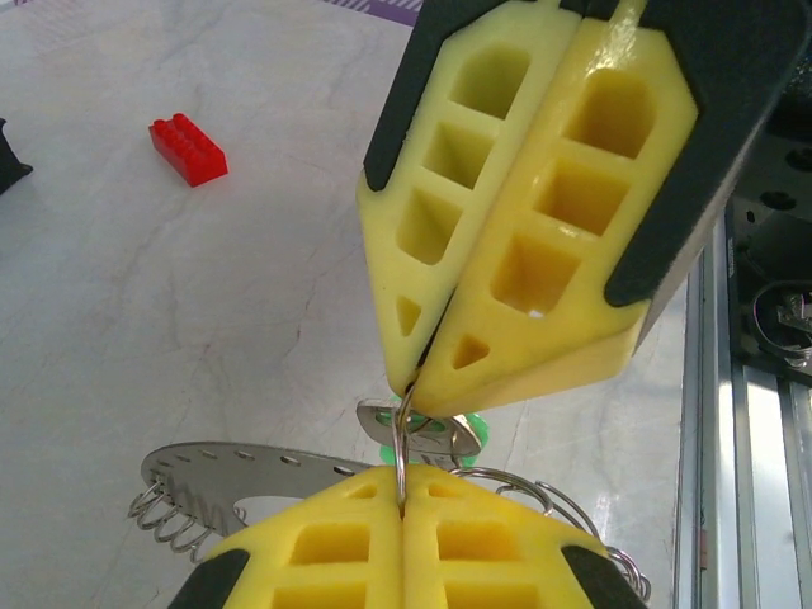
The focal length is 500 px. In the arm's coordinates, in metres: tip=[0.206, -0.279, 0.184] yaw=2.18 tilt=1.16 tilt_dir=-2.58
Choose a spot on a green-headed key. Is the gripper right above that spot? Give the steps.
Green-headed key: pixel (434, 432)
Going straight down, the gripper lands: below the image
Offset right in the image ≈ 0.008 m
Offset up in the image ≈ 0.017 m
Image right, in the arm's axes = (cos(yaw), sin(yaw)) = (cos(2.18), sin(2.18)) = (-0.572, 0.820)
Image up, in the arm's axes = (-sin(yaw), cos(yaw)) = (-0.820, -0.572)
Move = offset right × image right + offset up × image up = 0.008 × (-0.572, 0.820) + 0.017 × (-0.820, -0.572) = (-0.019, -0.003) m
Goal = tip + move = (0.206, -0.279) + (-0.019, -0.003) = (0.187, -0.282) m
Length of the move = √((-0.019)² + (-0.003)²) = 0.019 m
Lined up (within 0.02 m)? 0.019 < 0.02, so yes
